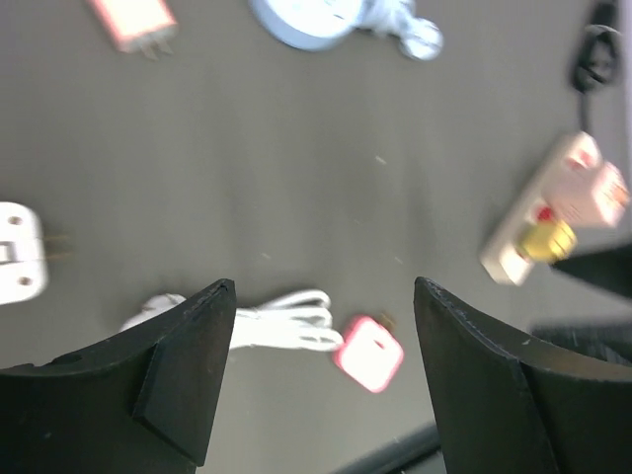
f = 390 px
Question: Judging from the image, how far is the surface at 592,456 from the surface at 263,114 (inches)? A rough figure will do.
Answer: 13

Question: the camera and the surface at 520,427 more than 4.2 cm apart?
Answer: yep

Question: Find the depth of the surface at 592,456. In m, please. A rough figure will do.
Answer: 0.05

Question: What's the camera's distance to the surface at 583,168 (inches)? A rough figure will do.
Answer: 18

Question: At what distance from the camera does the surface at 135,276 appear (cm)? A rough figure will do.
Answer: 29

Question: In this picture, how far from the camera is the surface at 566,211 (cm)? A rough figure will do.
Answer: 47

